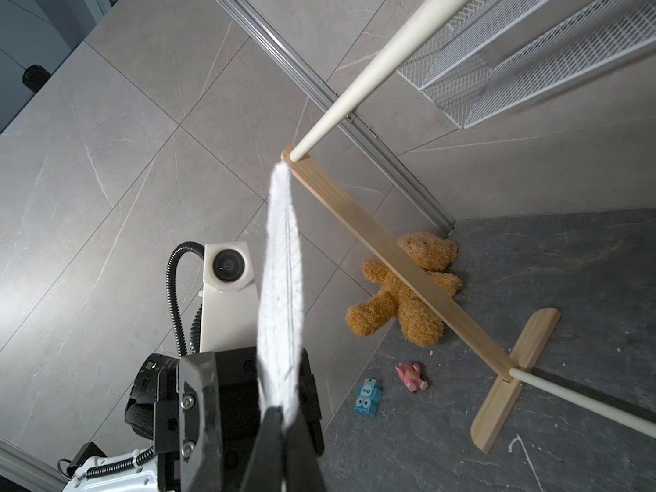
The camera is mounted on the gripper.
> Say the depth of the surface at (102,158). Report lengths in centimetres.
Roughly 57.5 cm
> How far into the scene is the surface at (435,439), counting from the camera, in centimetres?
Roughly 51.2 cm
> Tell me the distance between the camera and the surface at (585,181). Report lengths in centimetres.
Roughly 54.8 cm
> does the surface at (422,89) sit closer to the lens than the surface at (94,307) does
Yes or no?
Yes
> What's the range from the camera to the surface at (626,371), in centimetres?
Roughly 40.6 cm
